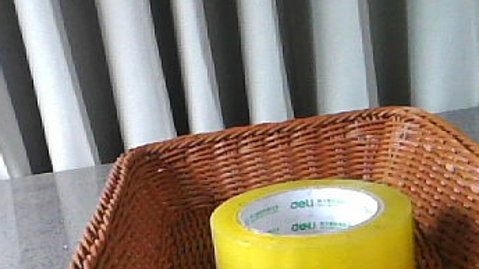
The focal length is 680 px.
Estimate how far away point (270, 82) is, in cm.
75.9
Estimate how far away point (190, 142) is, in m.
0.56
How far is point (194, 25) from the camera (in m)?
0.74
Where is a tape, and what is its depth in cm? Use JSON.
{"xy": [313, 252], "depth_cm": 33.3}
